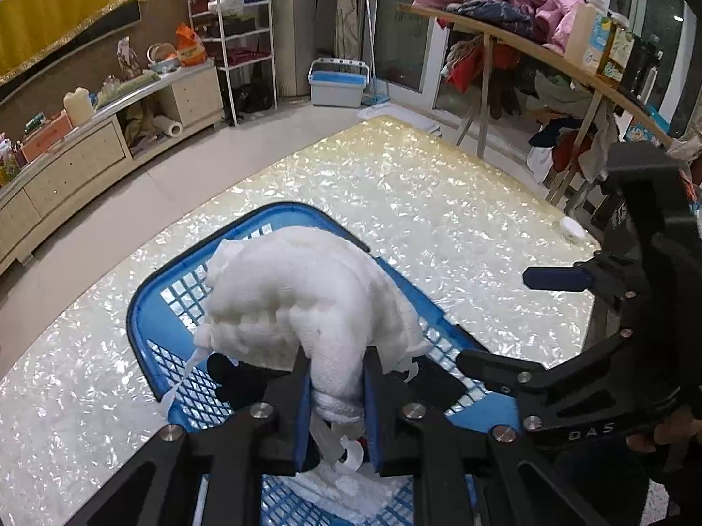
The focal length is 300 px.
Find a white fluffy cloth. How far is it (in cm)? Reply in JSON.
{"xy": [292, 286], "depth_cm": 11.8}
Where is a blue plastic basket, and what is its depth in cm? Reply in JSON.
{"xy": [176, 284], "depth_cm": 21.5}
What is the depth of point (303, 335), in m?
0.112
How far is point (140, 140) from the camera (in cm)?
123.6
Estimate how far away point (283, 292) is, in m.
0.120
